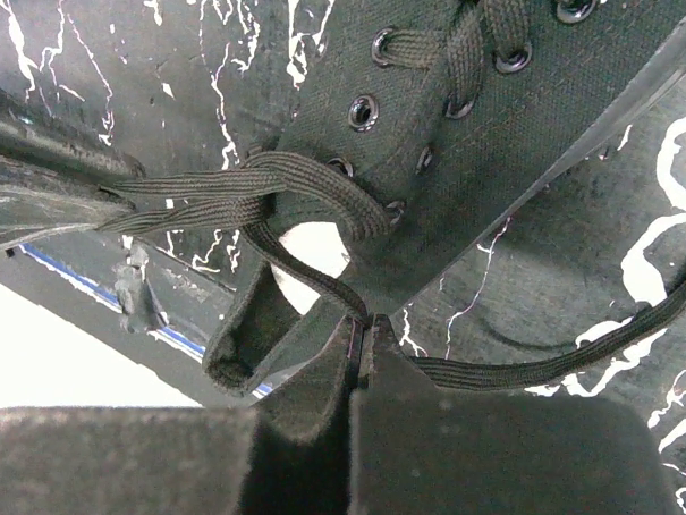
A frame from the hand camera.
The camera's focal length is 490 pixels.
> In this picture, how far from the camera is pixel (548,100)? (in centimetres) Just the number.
11.6
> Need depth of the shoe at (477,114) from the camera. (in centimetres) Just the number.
12.1
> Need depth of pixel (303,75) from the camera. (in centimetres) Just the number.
18.8
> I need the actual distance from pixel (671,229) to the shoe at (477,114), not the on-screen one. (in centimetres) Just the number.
8.0
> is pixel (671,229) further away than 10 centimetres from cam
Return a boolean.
true
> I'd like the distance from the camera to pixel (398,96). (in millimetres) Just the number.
115
